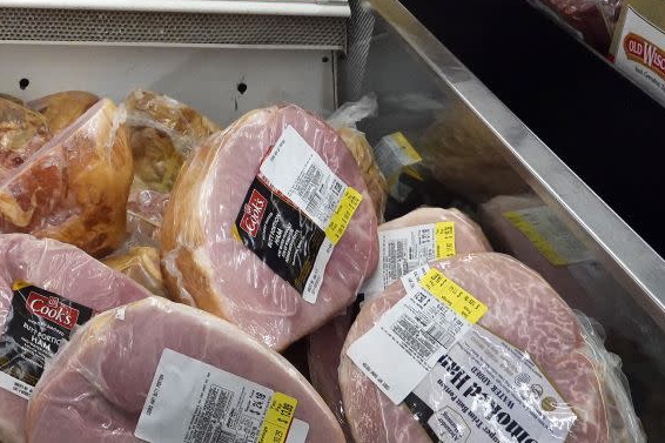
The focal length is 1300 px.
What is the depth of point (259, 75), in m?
1.62
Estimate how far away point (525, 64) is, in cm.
149.2
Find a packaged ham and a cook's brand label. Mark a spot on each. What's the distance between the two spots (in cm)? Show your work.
Packaged ham: pixel (270, 227), depth ≈ 126.9 cm
Cook's brand label: pixel (295, 213), depth ≈ 129.9 cm
Difference in the image plane ≈ 2.9 cm
Depth difference = 129.9 − 126.9 = 3.0 cm
Distance = √(difference in the image plane² + depth difference²) = √(2.9² + 3.0²) = 4.2 cm
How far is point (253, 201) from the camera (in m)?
1.27
